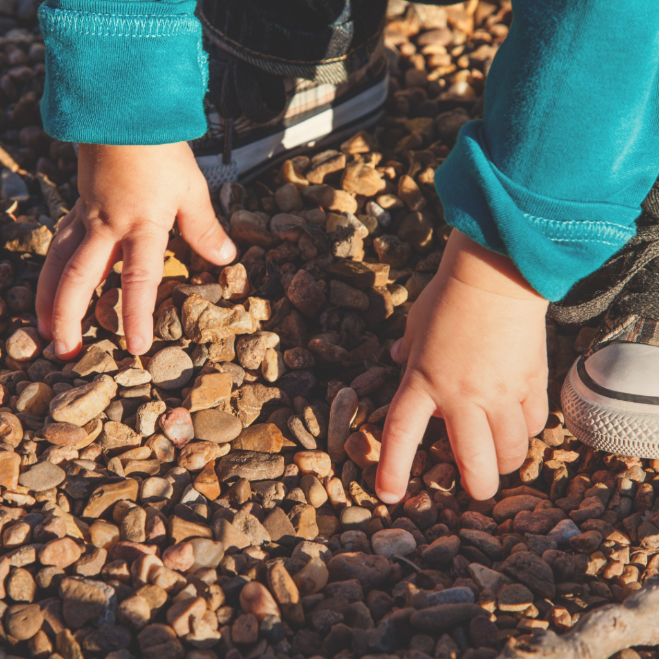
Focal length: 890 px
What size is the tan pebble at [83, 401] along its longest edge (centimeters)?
~3 centimeters
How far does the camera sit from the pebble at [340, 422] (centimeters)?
~40 centimeters
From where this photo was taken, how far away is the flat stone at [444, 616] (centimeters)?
~32 centimeters
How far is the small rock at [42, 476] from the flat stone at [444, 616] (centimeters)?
~17 centimeters
